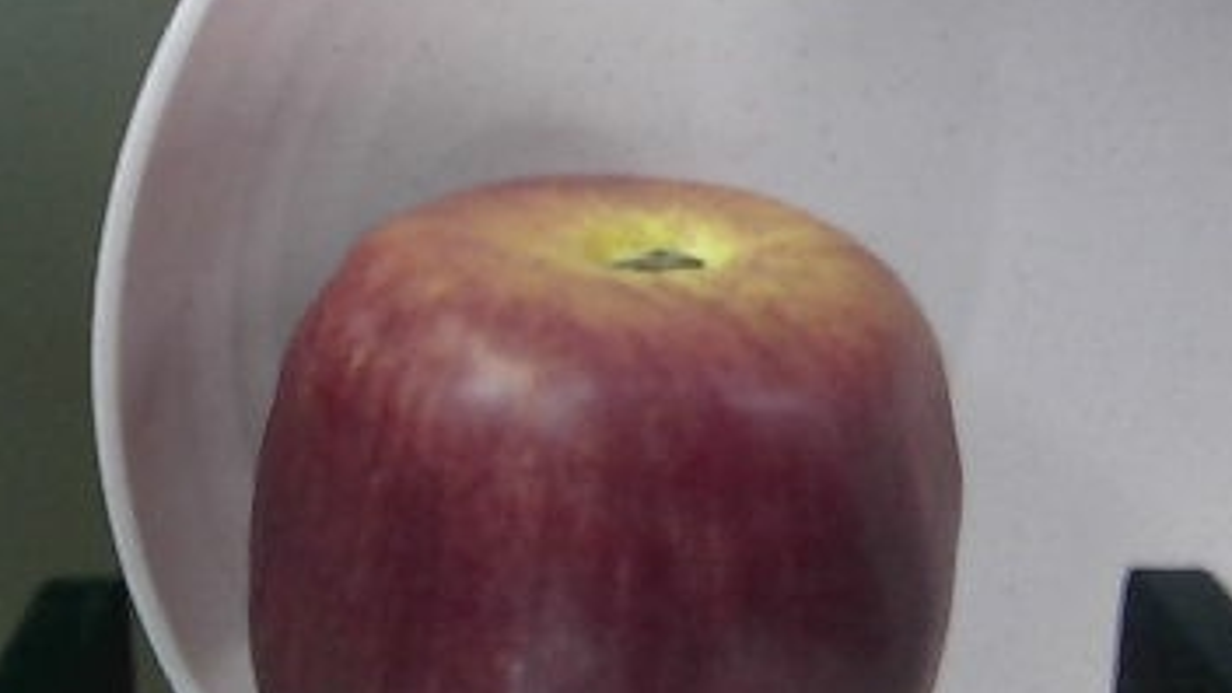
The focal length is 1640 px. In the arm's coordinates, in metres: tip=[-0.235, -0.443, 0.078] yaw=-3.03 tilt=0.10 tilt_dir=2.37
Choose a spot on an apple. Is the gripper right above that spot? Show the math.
Apple: pixel (607, 477)
Spot straight below the gripper: (618, 622)
Offset right in the image ≈ -0.002 m
Offset up in the image ≈ 0.020 m
Image right, in the arm's axes = (cos(yaw), sin(yaw)) = (cos(-3.03), sin(-3.03)) = (-0.994, -0.111)
Image up, in the arm's axes = (-sin(yaw), cos(yaw)) = (0.111, -0.994)
Move = offset right × image right + offset up × image up = -0.002 × (-0.994, -0.111) + 0.020 × (0.111, -0.994) = (0.004, -0.020) m
Goal = tip + move = (-0.235, -0.443) + (0.004, -0.020) = (-0.231, -0.463) m
Distance to move = √(0.004² + (-0.020)²) = 0.02040 m
Lined up (within 0.02 m)? 0.02040 ≥ 0.02, so no
